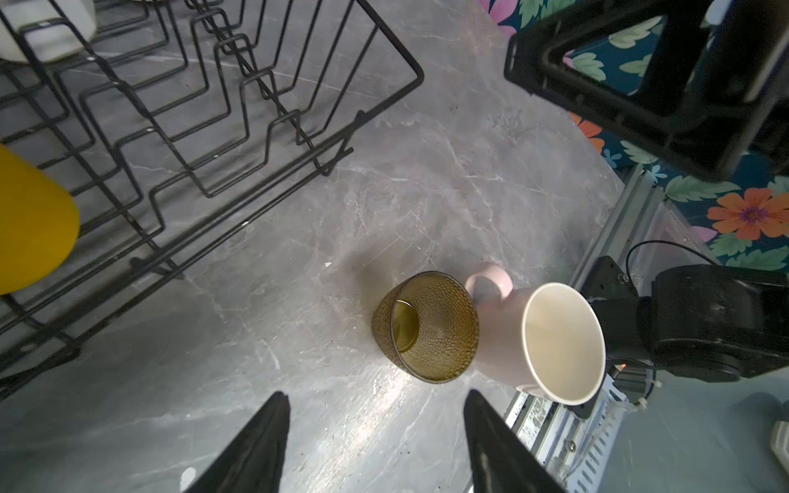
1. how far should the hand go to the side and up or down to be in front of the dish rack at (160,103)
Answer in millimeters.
left 192 millimetres, then up 85 millimetres
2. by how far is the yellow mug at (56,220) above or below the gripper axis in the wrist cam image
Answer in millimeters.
up 24 millimetres
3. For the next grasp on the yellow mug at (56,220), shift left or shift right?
left
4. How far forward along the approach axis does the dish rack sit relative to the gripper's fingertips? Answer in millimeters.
205 millimetres
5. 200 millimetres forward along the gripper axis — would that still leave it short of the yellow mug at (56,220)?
no
